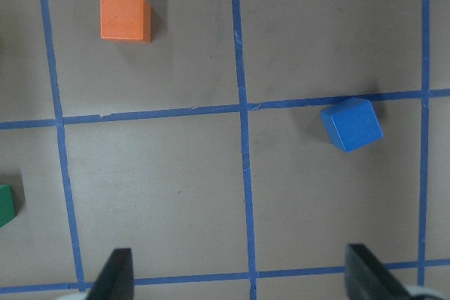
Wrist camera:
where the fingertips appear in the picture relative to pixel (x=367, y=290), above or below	above
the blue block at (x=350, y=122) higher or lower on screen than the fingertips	higher
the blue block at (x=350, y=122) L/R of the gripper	right
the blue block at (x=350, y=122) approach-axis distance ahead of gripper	25.4cm
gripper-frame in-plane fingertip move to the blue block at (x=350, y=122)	15.1cm to the right, then 4.2cm up
